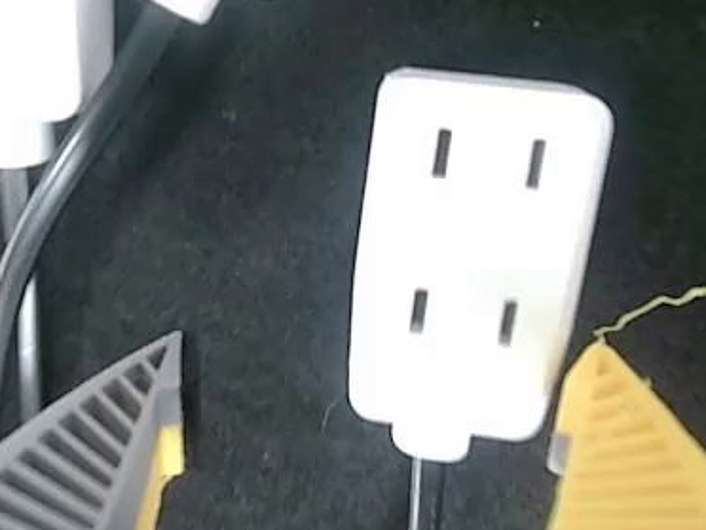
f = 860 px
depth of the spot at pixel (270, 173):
14 cm
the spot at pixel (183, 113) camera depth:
13 cm
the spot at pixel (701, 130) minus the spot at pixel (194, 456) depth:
-2 cm
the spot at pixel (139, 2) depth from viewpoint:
13 cm
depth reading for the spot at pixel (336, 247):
14 cm
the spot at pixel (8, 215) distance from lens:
14 cm
